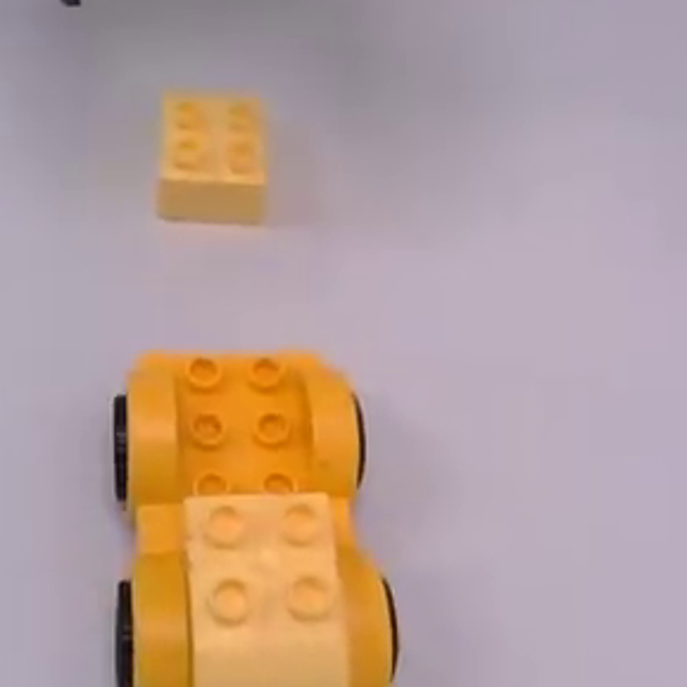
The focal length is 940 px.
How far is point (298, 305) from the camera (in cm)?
27.7
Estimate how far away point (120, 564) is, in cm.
23.0
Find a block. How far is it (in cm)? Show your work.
Pixel: (210, 134)
Edges: (210, 222), (218, 96)
Size in pixels = sqrt((218 - 210)^2 + (222 - 96)^2) = 126 px
Actual size ≈ 4.0 cm
Distance from the camera = focal length * actual size / size in pixels = 940 * 4.0 / 126 = 29.8 cm
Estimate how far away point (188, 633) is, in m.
0.189
